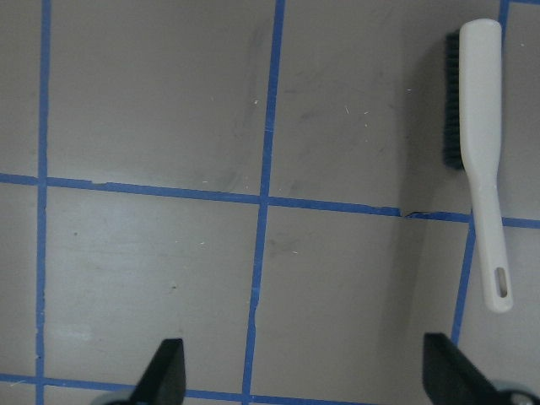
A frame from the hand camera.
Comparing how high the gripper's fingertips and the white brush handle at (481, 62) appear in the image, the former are lower.
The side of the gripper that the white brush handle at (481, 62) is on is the right.
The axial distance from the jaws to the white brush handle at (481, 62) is 23 cm.
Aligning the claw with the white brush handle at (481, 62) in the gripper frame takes 19 cm right and 17 cm up.
